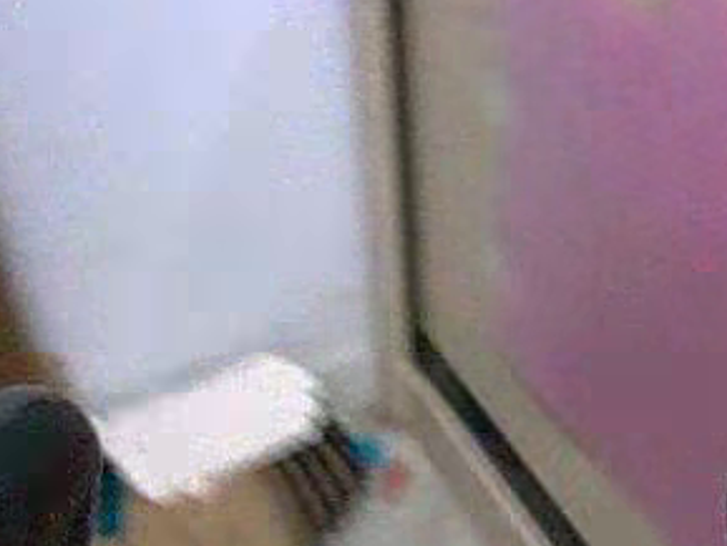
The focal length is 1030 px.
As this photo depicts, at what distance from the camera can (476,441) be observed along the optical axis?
42.27 inches

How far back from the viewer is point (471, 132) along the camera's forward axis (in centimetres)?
89.7

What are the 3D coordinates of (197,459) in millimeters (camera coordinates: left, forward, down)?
(175, 1062, 197)

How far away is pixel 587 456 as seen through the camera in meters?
0.846

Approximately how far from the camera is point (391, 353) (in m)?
1.208

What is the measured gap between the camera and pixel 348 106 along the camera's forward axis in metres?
1.072

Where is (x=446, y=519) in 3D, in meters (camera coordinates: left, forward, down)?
(-0.091, 1.103, 0.272)

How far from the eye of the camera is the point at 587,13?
2.219 ft

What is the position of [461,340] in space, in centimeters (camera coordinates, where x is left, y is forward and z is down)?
(-10.1, 105.6, 7.2)

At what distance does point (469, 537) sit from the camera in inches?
42.53

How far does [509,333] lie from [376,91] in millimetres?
281

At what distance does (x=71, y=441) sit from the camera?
9.4cm

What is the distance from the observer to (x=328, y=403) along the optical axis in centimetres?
125.5
